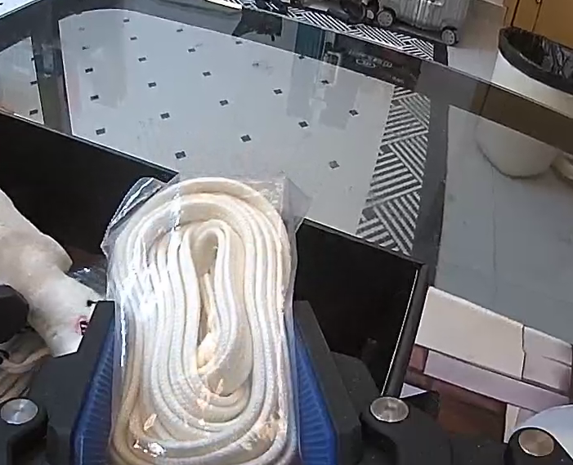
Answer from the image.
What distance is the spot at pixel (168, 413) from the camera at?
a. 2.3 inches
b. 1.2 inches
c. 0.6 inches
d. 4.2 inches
d

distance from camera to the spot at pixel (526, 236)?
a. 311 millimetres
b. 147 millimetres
a

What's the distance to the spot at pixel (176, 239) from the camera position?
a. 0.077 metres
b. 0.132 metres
b

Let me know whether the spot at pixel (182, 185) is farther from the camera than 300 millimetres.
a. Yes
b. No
b

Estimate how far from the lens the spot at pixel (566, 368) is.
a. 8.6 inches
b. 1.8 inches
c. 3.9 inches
a

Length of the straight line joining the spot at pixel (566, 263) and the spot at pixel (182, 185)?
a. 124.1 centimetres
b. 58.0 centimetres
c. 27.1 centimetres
c

